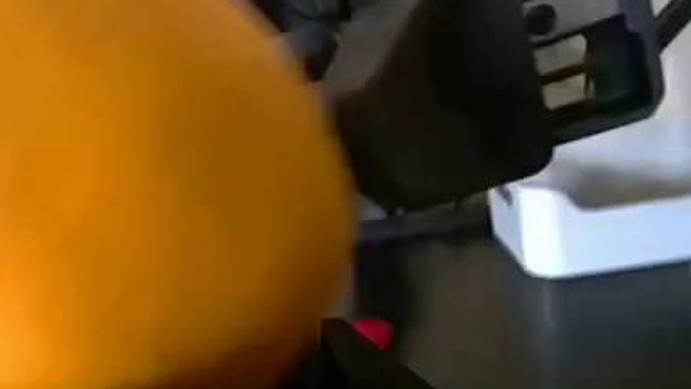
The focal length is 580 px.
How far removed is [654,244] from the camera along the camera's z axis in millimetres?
481

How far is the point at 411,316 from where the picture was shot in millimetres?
462

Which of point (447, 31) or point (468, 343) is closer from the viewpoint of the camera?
point (447, 31)

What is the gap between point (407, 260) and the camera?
0.55 meters

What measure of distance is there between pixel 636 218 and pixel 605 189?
0.13 m

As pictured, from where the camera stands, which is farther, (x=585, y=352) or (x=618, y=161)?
(x=618, y=161)

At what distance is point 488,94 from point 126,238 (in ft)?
0.30

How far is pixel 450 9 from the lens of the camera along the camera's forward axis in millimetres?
120

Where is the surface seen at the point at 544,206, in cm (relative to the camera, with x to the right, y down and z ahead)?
(15.1, 1.0, 47.4)

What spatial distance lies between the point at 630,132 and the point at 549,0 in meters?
0.50

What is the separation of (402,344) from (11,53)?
40.4 centimetres

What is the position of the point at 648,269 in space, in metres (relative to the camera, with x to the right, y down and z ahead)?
(0.235, 0.060, 0.485)

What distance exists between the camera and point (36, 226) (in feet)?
0.16

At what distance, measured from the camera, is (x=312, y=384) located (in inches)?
2.97

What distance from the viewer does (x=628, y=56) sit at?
5.30 inches

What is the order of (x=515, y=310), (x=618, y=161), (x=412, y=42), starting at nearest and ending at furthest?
1. (x=412, y=42)
2. (x=515, y=310)
3. (x=618, y=161)

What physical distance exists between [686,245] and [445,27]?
1.454 feet

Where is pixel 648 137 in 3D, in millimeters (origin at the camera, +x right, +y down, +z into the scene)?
(279, -51, 588)

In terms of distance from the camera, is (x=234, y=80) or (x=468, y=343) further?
(x=468, y=343)

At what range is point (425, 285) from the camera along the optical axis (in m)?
0.51

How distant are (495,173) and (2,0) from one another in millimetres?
102

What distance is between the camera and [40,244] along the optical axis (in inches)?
1.90

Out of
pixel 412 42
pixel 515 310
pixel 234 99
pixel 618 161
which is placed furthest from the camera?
pixel 618 161
